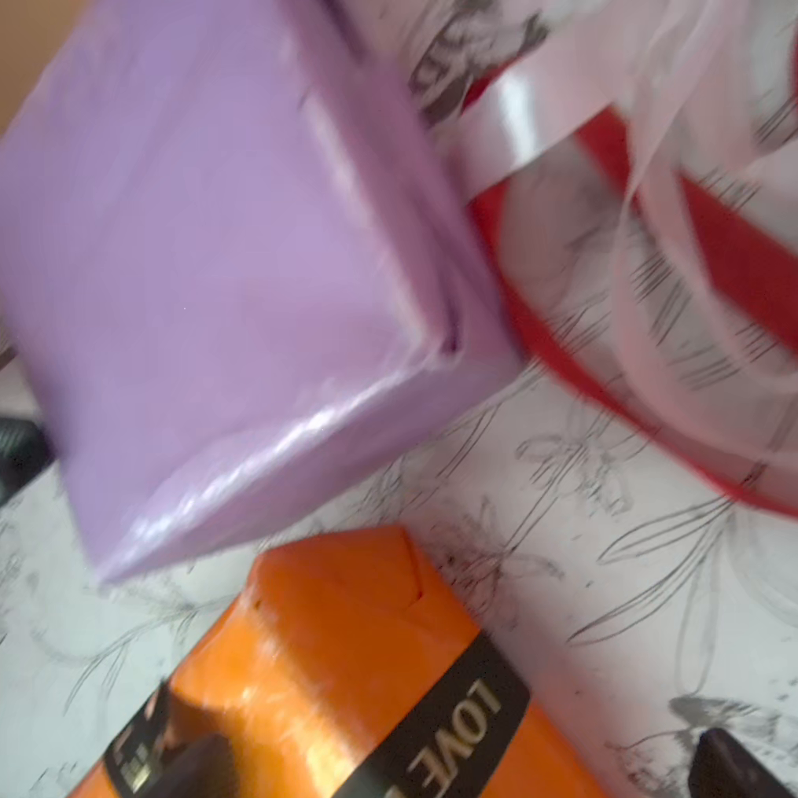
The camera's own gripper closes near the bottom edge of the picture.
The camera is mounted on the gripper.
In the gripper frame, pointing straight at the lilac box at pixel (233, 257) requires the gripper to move up.
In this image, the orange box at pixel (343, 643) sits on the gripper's left.
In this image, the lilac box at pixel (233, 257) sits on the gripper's left.
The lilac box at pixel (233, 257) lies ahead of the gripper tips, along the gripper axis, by 7.2 cm.
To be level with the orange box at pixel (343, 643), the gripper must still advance 4.1 cm.
